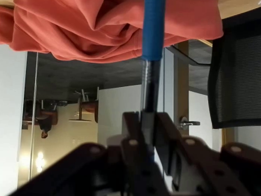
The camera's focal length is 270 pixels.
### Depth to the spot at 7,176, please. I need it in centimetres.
302.4 centimetres

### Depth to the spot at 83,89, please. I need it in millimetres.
5811 millimetres

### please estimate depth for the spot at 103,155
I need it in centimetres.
11.7 centimetres

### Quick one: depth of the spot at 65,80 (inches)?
196.7 inches

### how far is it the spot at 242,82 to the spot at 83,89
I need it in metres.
4.648 metres

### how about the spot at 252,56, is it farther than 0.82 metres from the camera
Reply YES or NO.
YES

